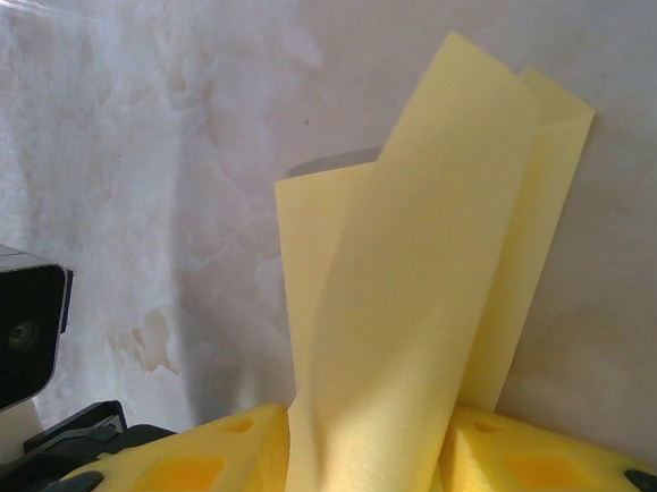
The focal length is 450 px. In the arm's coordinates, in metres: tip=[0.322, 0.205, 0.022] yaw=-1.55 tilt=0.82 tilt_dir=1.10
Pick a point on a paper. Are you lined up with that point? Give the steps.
Paper: pixel (406, 230)
Going straight down, the gripper lands at: (375, 421)
Gap right in the image ≈ 0.006 m
Gap up in the image ≈ 0.041 m
Image right, in the arm's axes = (cos(yaw), sin(yaw)) = (cos(-1.55), sin(-1.55)) = (0.021, -1.000)
Image up, in the arm's axes = (-sin(yaw), cos(yaw)) = (1.000, 0.021)
Move = gap right × image right + gap up × image up = 0.006 × (0.021, -1.000) + 0.041 × (1.000, 0.021) = (0.041, -0.005) m
New position = tip + move = (0.322, 0.205) + (0.041, -0.005) = (0.363, 0.200) m
Length of the move = √(0.041² + (-0.005)²) = 0.041 m
Lined up (within 0.02 m)? 0.041 ≥ 0.02, so no
